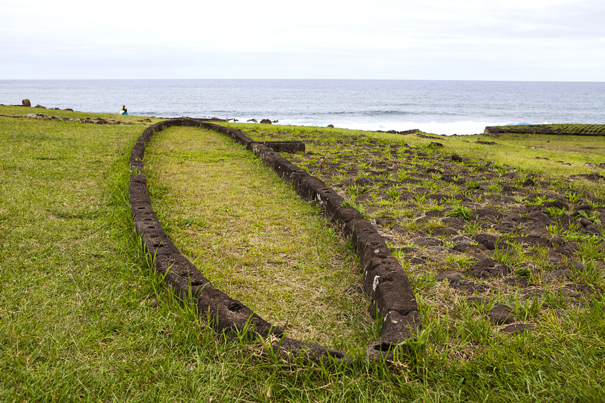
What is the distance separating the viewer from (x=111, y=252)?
11.1 ft

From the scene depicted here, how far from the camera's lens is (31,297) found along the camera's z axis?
256 cm

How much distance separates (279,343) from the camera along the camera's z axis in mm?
2100

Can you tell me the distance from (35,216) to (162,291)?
222cm

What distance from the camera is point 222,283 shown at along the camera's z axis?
3.12 meters

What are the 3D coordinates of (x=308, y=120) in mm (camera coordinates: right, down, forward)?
(846, -11042, 52156)

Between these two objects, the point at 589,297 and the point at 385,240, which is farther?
the point at 385,240

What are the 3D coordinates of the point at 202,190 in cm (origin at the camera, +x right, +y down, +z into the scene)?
(-154, -16, 589)

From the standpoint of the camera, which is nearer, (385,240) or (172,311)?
(172,311)

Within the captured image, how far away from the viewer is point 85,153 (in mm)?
8188

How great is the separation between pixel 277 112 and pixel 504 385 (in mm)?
63589

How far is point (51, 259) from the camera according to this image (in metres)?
3.13

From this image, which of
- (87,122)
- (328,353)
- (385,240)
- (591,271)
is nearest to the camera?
(328,353)

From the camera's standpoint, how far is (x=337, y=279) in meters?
3.26

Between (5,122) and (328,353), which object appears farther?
(5,122)

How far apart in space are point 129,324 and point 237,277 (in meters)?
1.01

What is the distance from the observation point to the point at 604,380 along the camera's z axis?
5.99ft

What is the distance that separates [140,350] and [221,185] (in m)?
4.27

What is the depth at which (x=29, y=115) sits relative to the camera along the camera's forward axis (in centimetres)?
1695

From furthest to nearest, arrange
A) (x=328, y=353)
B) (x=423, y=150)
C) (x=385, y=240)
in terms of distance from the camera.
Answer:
(x=423, y=150), (x=385, y=240), (x=328, y=353)

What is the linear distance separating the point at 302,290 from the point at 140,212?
2.10 m

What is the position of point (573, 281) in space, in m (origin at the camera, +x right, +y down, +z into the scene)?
(2.17, 0.64, 3.06)

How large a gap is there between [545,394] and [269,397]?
1.33m
